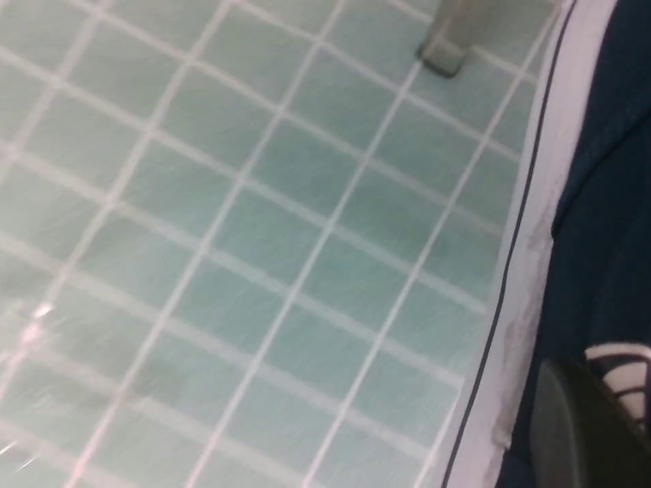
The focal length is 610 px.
So which is further, pixel (x=647, y=54) or pixel (x=427, y=169)? Tell me briefly.
Pixel (x=427, y=169) lies farther out.

How far does pixel (x=53, y=353) lie from the point of view of this shot? Measure in mm. Tell me briefly.
It's 288mm away.

Can you tell how far pixel (x=618, y=60) is from the camera? Measure in mm. Tell me briefly.
About 146mm from the camera.

Give me the direct distance from pixel (x=427, y=169) to pixel (x=333, y=22). Measure in mm. Tell me briefly.
approx 87mm

Which one's nearer, pixel (x=333, y=22) or pixel (x=647, y=459)? Tell me briefly.
It's pixel (x=647, y=459).

Pixel (x=203, y=369) is how far from the camera? Measure in mm. Tell me briefly.
Somewhere near 291mm.

Next, the distance between pixel (x=53, y=353) and pixel (x=647, y=459). Measure in mm. Tell me briefly.
approx 266mm

